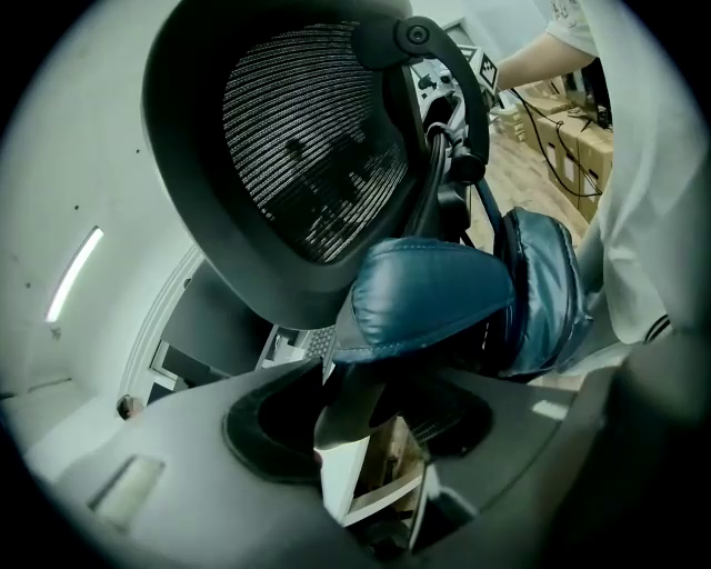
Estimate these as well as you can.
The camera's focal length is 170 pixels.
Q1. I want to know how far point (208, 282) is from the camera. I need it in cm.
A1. 40.7

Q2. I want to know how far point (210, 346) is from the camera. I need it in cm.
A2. 36.7

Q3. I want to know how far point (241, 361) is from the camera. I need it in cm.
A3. 41.2

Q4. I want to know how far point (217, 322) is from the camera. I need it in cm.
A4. 40.0

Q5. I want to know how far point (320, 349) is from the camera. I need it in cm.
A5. 46.0

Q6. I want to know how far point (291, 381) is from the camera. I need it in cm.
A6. 6.0

